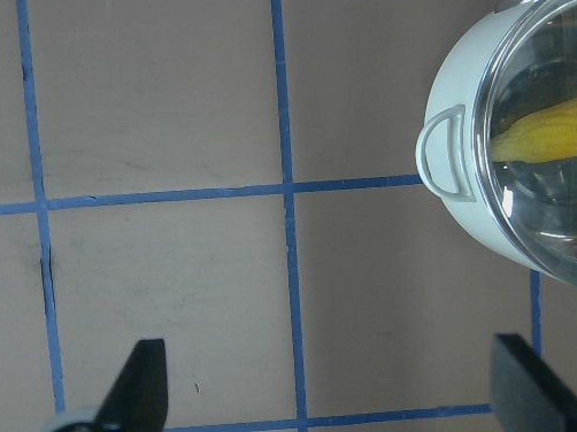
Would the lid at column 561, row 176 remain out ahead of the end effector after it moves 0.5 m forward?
No.
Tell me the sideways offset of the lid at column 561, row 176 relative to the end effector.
Probably 23.4 cm to the right.
